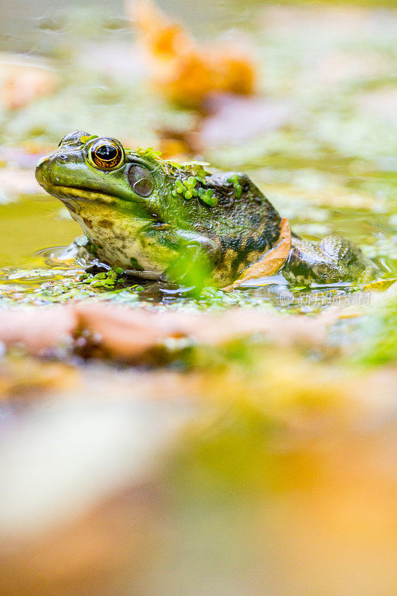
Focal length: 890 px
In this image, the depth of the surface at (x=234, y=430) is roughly 0.18 m.
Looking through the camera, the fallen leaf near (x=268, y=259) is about 0.30 m away.
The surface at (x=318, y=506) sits 0.16 m from the camera.
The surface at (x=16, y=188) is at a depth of 0.37 m.
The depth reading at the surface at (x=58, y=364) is 0.20 m.
